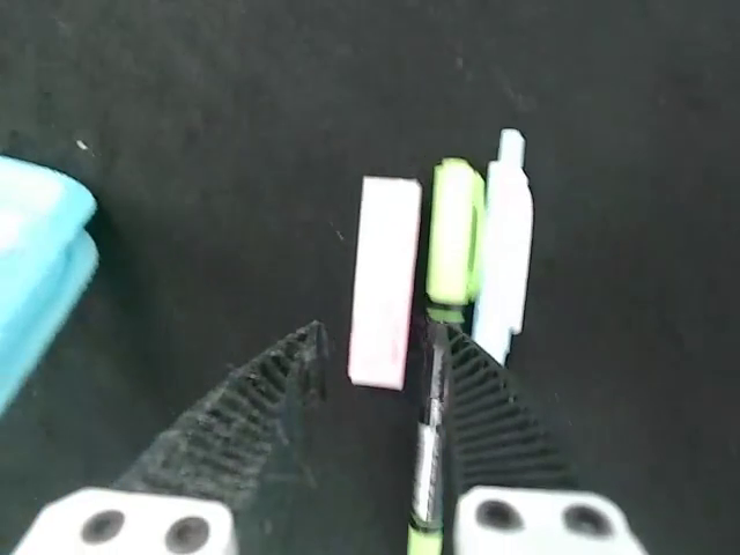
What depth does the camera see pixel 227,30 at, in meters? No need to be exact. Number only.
0.16
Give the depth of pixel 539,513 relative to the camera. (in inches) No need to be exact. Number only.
3
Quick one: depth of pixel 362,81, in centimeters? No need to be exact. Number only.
16
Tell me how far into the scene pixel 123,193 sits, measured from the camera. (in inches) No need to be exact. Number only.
7
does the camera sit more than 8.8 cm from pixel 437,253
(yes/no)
yes
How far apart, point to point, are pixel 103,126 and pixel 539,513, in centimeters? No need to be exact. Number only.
16
